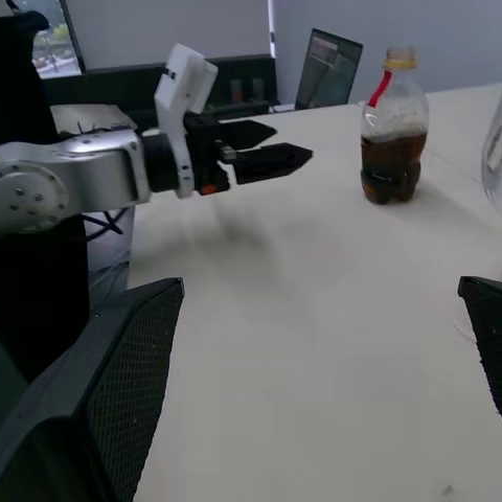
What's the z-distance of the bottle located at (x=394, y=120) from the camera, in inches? 15.4
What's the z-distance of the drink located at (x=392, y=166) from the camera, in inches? 16.2
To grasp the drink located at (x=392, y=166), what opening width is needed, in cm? 5.9
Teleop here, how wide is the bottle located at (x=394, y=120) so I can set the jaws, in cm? 6.4
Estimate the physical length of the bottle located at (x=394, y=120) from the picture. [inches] 5.7
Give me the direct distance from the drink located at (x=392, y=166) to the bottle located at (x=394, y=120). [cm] 4.5
